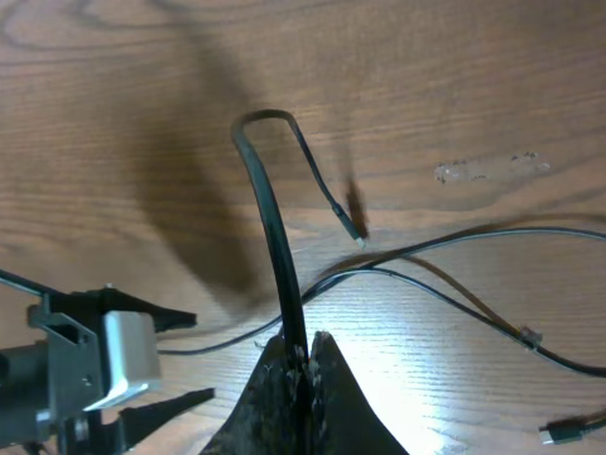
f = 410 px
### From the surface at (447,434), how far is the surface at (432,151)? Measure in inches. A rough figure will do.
9 in

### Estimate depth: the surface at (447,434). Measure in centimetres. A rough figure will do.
34 cm

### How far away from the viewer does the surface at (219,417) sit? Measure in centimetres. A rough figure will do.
40 cm

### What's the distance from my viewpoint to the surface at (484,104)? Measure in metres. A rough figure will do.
0.32 m

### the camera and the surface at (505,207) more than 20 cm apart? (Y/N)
Y

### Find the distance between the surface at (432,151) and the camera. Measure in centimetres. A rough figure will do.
33 cm

